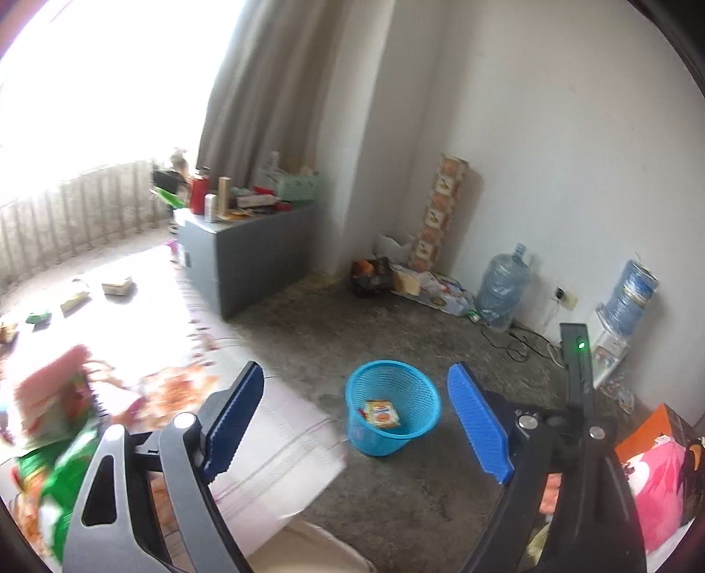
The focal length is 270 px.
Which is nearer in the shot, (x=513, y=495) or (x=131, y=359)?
(x=513, y=495)

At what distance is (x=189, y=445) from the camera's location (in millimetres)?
63

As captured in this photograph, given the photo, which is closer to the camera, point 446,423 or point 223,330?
point 223,330

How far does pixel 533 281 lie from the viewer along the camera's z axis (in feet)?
4.526

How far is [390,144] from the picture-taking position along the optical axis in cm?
126.7

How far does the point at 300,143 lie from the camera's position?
4.033 ft

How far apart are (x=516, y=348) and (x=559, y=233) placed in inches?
28.25

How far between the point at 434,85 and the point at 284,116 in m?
0.965

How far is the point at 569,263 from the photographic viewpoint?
121.0 centimetres

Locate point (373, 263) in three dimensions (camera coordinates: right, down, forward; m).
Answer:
(0.113, -0.175, 1.405)

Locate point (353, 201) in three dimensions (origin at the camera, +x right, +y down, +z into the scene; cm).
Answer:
(0.7, -47.0, 127.4)

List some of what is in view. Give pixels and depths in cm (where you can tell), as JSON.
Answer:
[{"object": "table", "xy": [273, 445], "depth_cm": 25.5}, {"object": "grey cabinet", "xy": [247, 256], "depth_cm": 101.0}, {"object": "orange-and-yellow snack packet", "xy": [382, 413], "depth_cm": 75.3}, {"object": "dispenser", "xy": [617, 326]}]

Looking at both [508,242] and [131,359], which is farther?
[508,242]

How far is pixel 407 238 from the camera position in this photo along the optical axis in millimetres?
1736

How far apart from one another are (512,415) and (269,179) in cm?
128.5

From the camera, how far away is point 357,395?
73.4 cm

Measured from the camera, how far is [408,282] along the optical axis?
4.362ft

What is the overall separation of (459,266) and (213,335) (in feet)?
5.145
